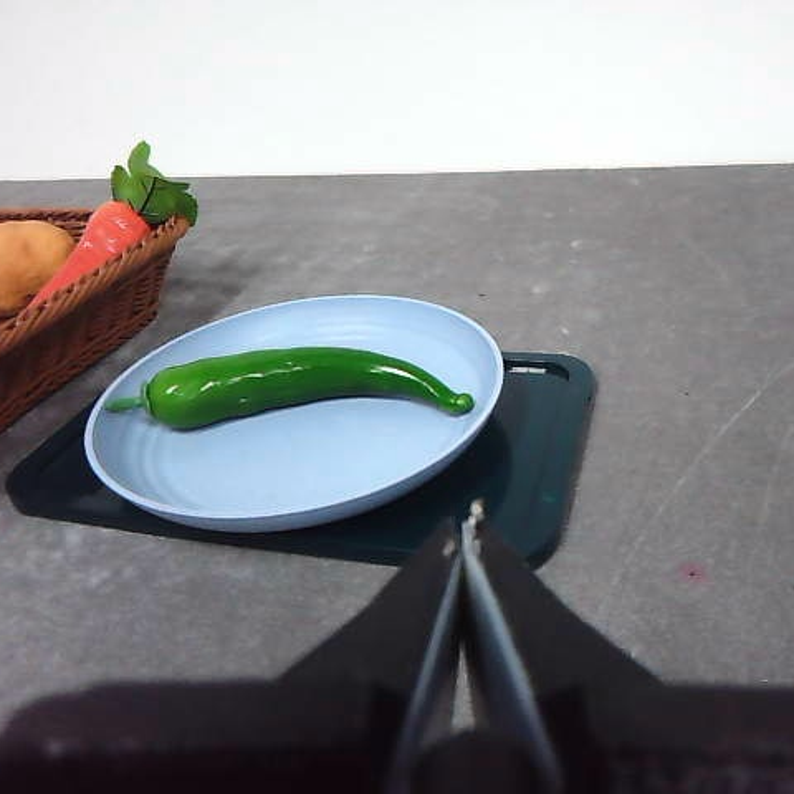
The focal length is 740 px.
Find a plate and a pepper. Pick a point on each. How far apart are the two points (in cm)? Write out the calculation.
Plate: pixel (323, 462), depth: about 35.2 cm
Pepper: pixel (202, 392), depth: about 37.0 cm
Difference in the image plane: about 7.1 cm
Depth difference = 37.0 - 35.2 = 1.8 cm
Total distance = sqrt(difference in the image plane^2 + depth difference^2) = sqrt(7.1^2 + 1.8^2) = 7.3 cm
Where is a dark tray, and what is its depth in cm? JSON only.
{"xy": [518, 467], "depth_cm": 34.2}
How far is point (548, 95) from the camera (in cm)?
69.3
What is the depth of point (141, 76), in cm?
76.7
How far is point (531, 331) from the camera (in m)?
0.46
